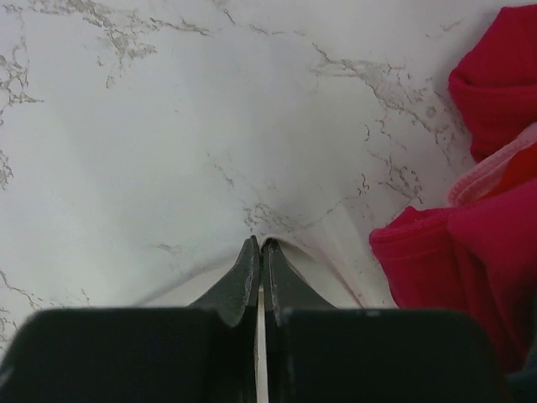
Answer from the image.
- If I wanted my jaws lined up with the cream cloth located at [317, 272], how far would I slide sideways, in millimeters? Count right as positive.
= 26
